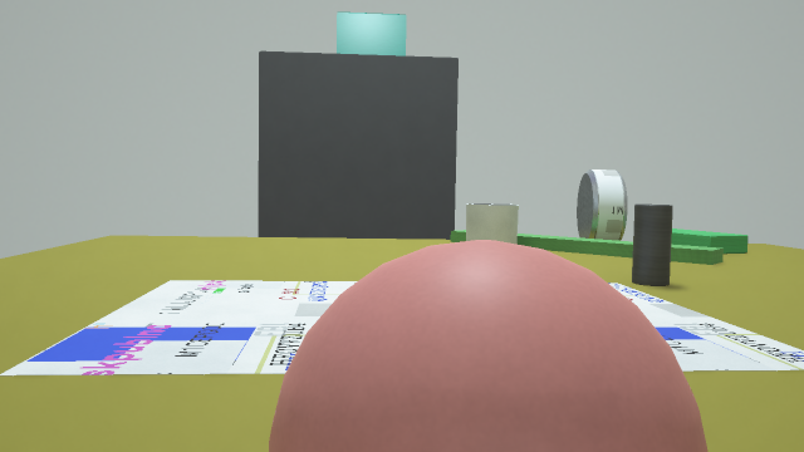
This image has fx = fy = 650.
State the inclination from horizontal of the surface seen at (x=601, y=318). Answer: 37°.
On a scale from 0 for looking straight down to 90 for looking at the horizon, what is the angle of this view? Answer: 86°.
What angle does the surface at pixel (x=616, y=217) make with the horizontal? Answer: 79°.
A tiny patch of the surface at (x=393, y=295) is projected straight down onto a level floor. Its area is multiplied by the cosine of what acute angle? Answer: 37°.
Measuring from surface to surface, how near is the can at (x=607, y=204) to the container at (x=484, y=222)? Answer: 79 mm.
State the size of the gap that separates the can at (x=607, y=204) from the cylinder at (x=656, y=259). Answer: 219 mm.
